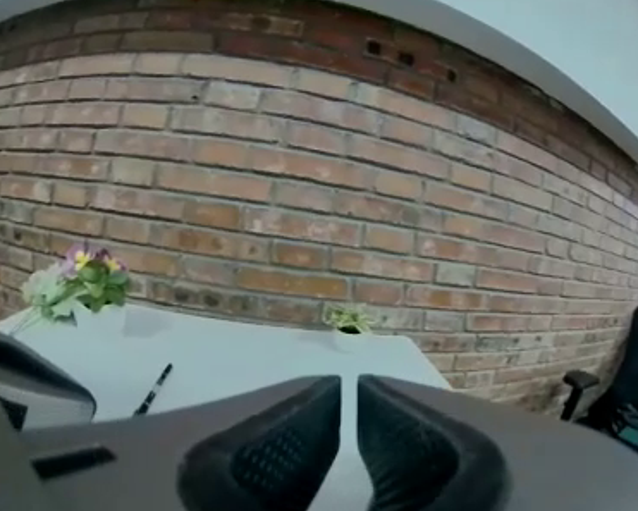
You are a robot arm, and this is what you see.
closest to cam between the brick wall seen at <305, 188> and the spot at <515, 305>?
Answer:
The brick wall seen at <305, 188>.
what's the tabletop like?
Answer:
It's a plain white tabletop with a rounded corner.
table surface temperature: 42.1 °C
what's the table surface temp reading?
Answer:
42.1 °C
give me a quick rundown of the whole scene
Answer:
A white table stands in front of a brick wall, with two potted plants and a pen or marker on it. Two dark gripper fingers reach in from the bottom of the view. Part of a dark chair shows at the right edge.
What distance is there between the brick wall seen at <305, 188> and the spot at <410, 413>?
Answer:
About 47.2 centimetres.
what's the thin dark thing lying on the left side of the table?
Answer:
a pen or marker
